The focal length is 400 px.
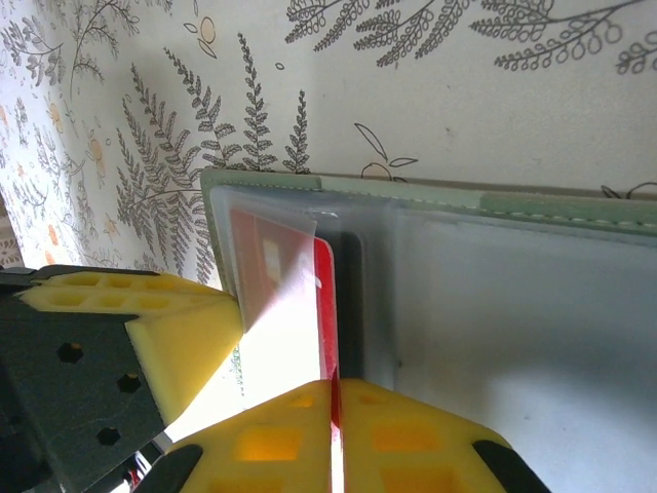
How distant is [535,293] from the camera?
0.250 feet

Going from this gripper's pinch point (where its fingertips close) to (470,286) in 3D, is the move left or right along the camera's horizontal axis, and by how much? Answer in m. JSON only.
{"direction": "right", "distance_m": 0.028}

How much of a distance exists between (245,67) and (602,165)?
9.3cm

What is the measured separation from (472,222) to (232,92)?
83 millimetres

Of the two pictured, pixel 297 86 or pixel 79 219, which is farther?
pixel 79 219

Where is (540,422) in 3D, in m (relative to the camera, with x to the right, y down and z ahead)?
(0.044, 0.037, 0.083)

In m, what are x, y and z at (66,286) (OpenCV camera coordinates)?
(-0.085, 0.013, 0.128)

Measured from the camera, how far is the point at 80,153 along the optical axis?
22.8cm

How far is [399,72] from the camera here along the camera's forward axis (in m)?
0.083

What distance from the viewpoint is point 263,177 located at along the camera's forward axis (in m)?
0.123

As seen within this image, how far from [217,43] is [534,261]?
10.6cm

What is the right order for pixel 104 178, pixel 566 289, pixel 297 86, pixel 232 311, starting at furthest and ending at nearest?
1. pixel 104 178
2. pixel 232 311
3. pixel 297 86
4. pixel 566 289

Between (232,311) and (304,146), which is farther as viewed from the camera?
(232,311)

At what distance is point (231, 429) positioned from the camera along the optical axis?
0.222 feet

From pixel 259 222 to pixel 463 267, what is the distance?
0.066 metres

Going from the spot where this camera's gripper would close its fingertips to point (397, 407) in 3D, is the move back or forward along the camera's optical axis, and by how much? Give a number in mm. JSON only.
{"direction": "back", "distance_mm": 18}

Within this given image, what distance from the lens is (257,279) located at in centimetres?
13.4

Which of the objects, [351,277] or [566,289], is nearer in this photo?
[566,289]

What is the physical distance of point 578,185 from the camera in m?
0.067

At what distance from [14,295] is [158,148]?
0.247 ft

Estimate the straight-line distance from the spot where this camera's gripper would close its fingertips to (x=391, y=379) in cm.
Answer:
2.2

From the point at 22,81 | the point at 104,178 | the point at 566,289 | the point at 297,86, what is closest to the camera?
the point at 566,289

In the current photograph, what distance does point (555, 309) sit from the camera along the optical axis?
0.074m

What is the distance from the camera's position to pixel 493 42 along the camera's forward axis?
70mm

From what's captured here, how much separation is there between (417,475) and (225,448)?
0.097 ft

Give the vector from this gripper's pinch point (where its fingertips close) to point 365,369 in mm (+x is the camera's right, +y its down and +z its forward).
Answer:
(8, -1, 19)

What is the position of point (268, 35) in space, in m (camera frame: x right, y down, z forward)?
(-0.017, -0.055, 0.105)
